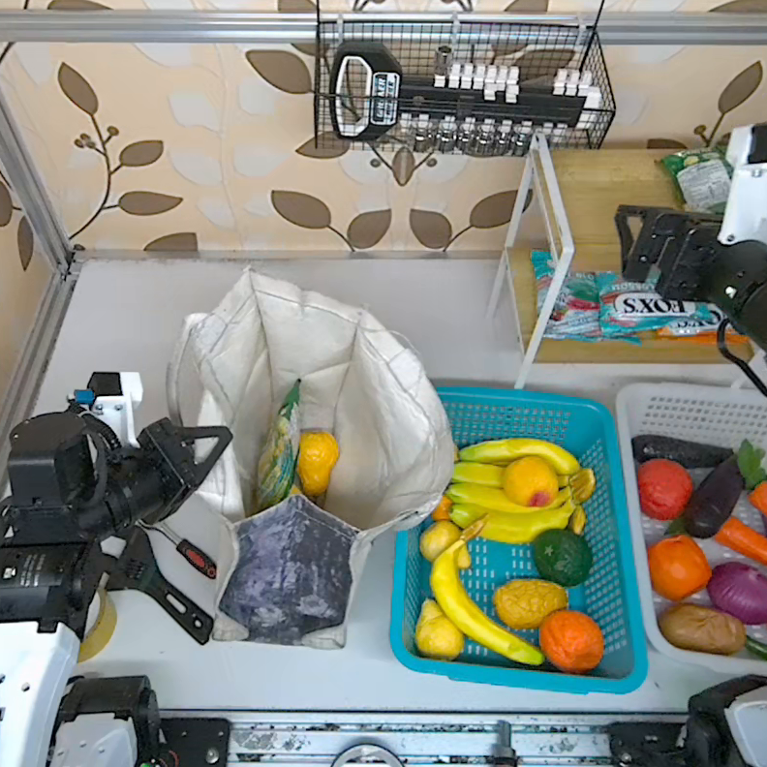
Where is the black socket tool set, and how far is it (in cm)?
(466, 109), 84.8 cm
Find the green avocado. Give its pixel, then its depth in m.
(563, 556), 0.831 m
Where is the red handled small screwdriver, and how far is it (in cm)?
(187, 550), 89.2 cm
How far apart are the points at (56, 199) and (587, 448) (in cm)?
91.6
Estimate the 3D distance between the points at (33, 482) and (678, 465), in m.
0.755
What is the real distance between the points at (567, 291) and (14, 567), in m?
0.696
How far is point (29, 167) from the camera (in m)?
1.118
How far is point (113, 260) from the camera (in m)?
1.233
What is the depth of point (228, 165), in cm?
112.1
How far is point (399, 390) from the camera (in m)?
0.803
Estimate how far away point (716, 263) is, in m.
0.547
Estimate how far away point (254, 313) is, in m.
0.846
